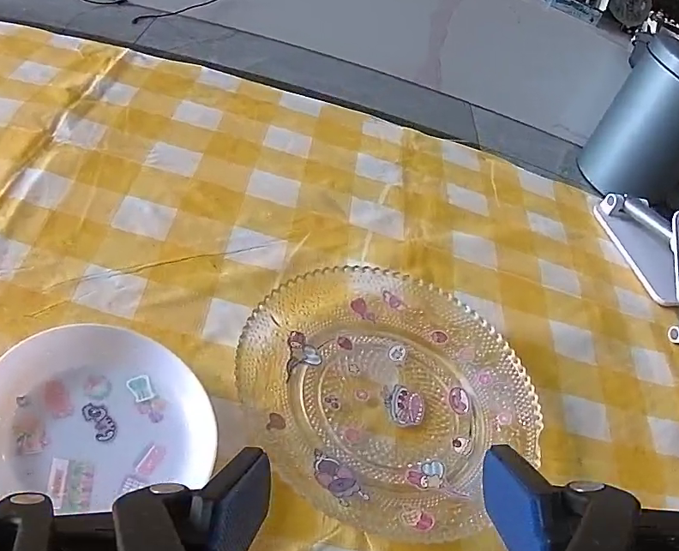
Of the point at <640, 20> and the small white dish located at <92, 419>, which has the smaller depth? Use a full sentence. (Use absent if it's out of view.)
Between the point at <640, 20> and the small white dish located at <92, 419>, the lens is nearest to the small white dish located at <92, 419>.
Where in the image can you see the yellow checked tablecloth? (Use absent if it's out of view.)
<29, 182>
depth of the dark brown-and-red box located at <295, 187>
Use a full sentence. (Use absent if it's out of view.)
absent
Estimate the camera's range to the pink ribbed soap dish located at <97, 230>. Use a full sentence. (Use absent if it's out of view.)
absent
